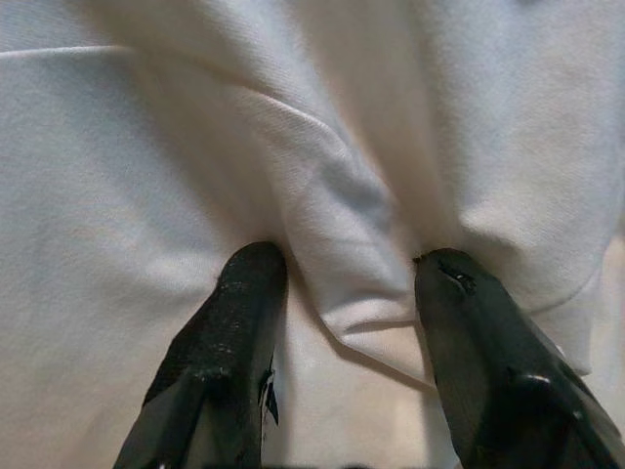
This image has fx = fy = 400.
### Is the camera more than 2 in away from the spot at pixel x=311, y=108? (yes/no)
yes

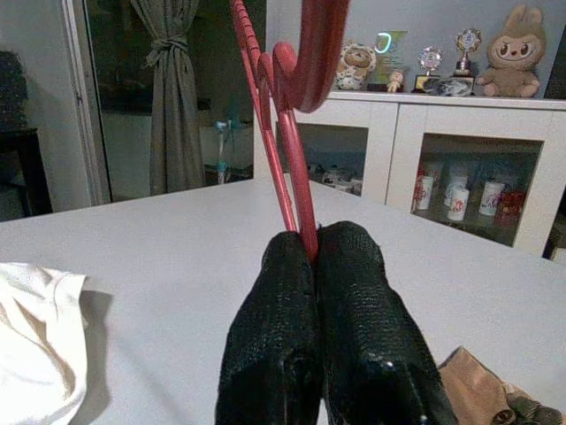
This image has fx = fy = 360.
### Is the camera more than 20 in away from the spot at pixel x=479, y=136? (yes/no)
yes

